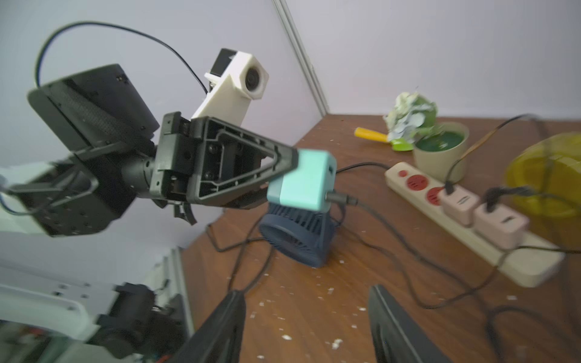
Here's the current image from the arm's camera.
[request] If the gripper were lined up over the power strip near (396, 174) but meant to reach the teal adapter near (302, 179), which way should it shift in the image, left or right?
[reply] Left.
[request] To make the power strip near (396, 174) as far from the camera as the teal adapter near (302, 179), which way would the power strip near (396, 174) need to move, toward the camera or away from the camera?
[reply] Toward the camera.
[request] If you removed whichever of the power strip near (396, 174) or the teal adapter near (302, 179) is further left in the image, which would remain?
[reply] The power strip.
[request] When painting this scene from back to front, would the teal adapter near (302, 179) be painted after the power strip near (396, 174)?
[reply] Yes.
